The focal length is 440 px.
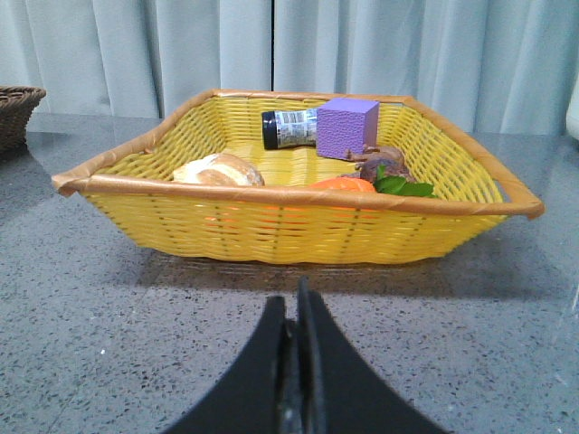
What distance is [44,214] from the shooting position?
40.3 cm

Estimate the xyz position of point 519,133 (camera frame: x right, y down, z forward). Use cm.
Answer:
(37.6, -11.8, 72.5)

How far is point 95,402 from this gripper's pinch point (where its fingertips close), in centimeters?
14.4

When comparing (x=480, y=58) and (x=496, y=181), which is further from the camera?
(x=480, y=58)

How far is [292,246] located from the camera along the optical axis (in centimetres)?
28.5

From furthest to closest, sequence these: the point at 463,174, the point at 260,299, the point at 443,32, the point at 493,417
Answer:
the point at 443,32
the point at 463,174
the point at 260,299
the point at 493,417

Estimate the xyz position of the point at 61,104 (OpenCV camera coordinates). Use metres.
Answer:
(-0.396, -0.180, 0.793)

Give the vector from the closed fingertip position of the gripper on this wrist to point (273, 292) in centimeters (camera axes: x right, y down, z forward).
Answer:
(-1.2, 2.5, 17.8)

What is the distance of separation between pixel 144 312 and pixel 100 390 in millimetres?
61

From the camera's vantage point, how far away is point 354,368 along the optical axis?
0.255 feet

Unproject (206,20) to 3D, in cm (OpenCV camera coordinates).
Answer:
(-12.9, -30.0, 72.3)

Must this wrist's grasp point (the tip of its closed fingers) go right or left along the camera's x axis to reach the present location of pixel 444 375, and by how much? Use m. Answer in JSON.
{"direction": "right", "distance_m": 0.078}

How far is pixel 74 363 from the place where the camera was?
0.233 metres

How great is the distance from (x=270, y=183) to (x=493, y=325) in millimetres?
267

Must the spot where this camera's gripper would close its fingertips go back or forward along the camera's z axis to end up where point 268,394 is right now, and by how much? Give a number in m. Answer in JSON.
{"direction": "back", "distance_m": 0.046}

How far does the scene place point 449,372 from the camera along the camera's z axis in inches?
9.12

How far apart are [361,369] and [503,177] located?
0.855ft

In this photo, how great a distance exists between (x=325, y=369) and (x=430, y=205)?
193mm

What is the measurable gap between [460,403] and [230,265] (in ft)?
0.572

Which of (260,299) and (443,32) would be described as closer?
(260,299)

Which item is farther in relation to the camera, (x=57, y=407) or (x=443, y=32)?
(x=443, y=32)

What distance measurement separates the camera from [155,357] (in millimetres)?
238

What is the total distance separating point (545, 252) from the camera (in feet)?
1.155

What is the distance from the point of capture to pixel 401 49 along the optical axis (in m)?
0.702

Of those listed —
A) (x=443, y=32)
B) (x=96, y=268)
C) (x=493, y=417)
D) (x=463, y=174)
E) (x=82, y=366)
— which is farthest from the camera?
(x=443, y=32)

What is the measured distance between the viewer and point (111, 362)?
234mm
